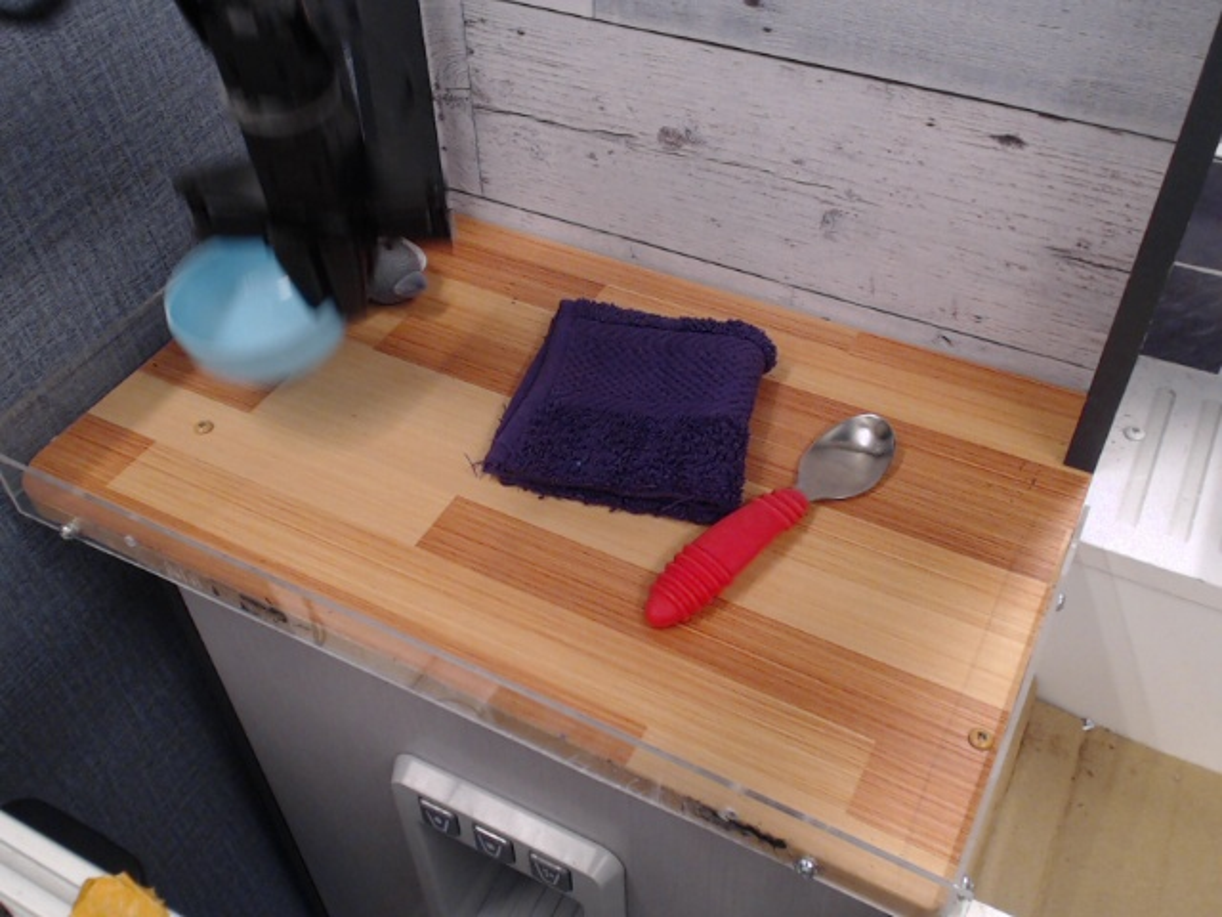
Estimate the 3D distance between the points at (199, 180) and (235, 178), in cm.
1.3
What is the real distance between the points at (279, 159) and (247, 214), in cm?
4.7
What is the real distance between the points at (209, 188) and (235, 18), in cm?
8.6
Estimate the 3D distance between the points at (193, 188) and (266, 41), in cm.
8.6
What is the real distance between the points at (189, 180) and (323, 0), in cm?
10.2
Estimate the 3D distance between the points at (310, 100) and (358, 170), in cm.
5.0
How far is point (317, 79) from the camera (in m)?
0.392
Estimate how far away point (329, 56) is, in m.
0.383
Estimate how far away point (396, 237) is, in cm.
45.2
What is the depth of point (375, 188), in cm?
43.1
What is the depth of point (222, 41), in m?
0.368
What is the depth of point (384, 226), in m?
0.447
